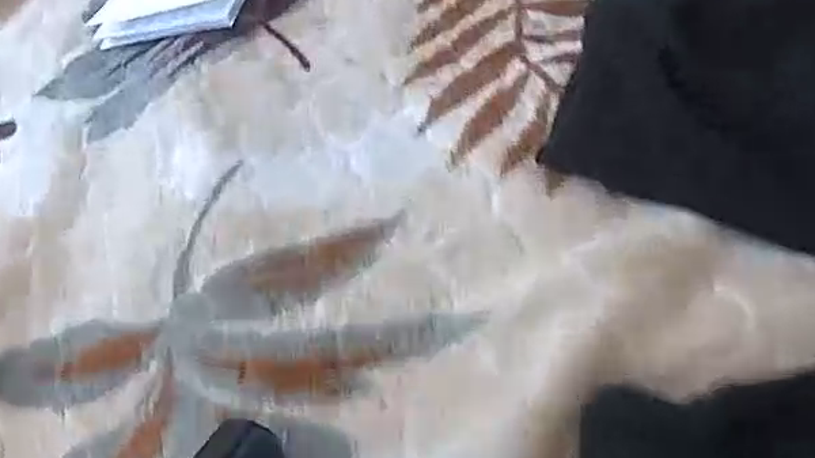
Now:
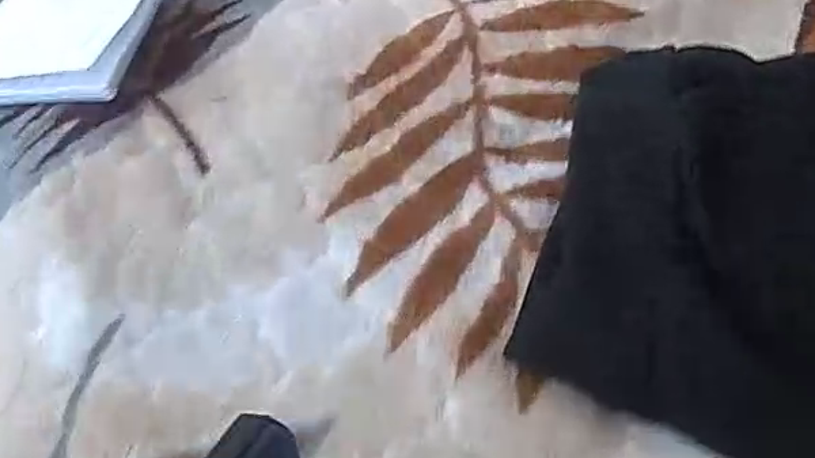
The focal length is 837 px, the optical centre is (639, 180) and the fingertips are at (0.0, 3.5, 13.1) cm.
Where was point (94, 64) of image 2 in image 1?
out of view
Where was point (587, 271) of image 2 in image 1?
[598, 104]
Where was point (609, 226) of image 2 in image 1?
[613, 68]
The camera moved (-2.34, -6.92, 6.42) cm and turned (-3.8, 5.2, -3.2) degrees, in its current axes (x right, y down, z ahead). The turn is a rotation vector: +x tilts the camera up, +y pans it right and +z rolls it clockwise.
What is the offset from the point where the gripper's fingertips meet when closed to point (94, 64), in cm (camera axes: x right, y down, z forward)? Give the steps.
In image 1: out of view, so can't triangulate
Depth by eye: about 22.8 cm
Right of the camera: about -17.7 cm
Down from the camera: about -3.8 cm
From the fingertips = (right, down, depth) - fingertips = (-17.7, -3.8, 22.8) - (0.0, 3.5, 13.1) = (-17.7, -7.3, 9.7) cm
Would closing now pinch that exact spot? no
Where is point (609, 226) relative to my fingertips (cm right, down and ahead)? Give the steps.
In image 1: (613, 68)
Lens distortion: small
Corrected for the turn = (613, 68) rotated by (3.8, -5.2, 3.2) degrees = (544, 6)
Parallax in y = 6 - 226 = -220 px
Pixels from centre = 6 - 180 = -174 px
Depth = (focal length * move down - pixels from centre * move ahead) / parallax = (837 * (-6.92) - (-174) * 6.42) / (-220) = (-5792.04 - (-1117.08)) / (-220) = -4674.96 / (-220) = 21.2 cm
Right of the camera = (x - centre x) * depth / focal length = (609 - 639) * 21.2 / 837 = -0.8 cm
Down from the camera = (y - centre y) * depth / focal length = (226 - 180) * 21.2 / 837 = 1.2 cm
From the fingertips = (right, down, depth) - fingertips = (-0.8, 1.2, 21.2) - (0.0, 3.5, 13.1) = (-0.8, -2.3, 8.1) cm
Would closing now pinch that exact spot? no
